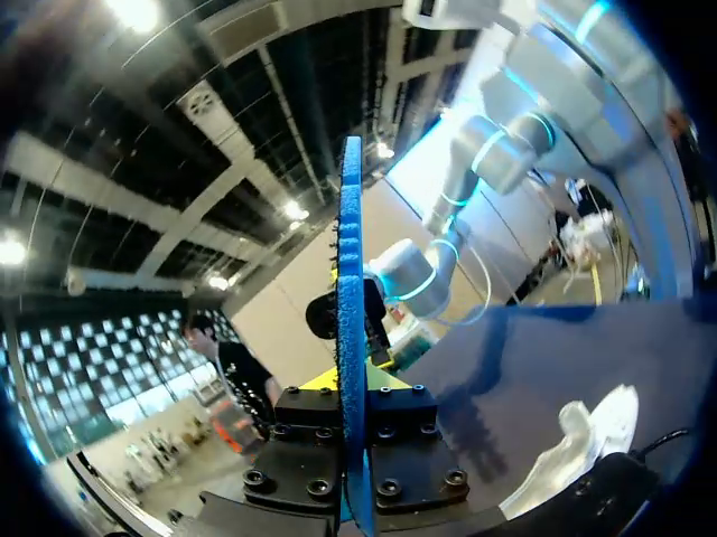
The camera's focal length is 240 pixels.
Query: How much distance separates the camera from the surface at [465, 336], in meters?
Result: Looks like 0.88 m.
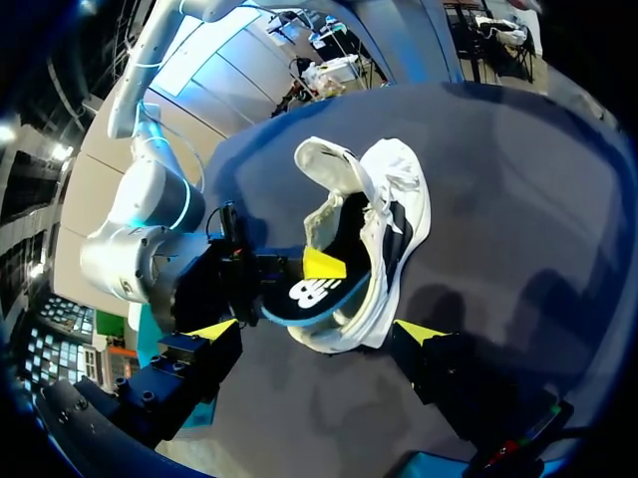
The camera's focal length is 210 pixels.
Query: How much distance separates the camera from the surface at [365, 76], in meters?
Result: Looks like 1.66 m.
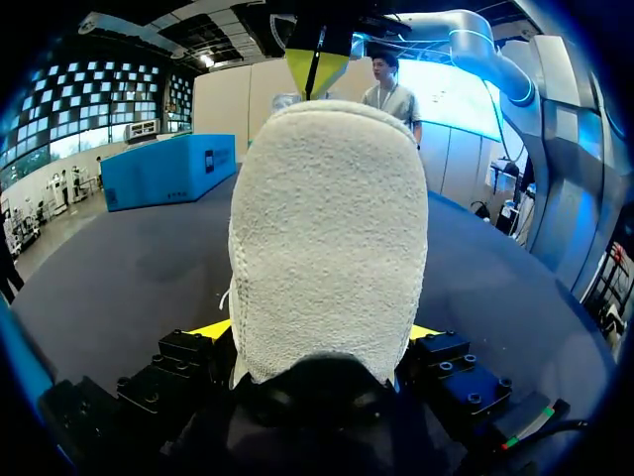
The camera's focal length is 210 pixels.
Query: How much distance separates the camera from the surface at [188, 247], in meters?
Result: Looks like 0.22 m.
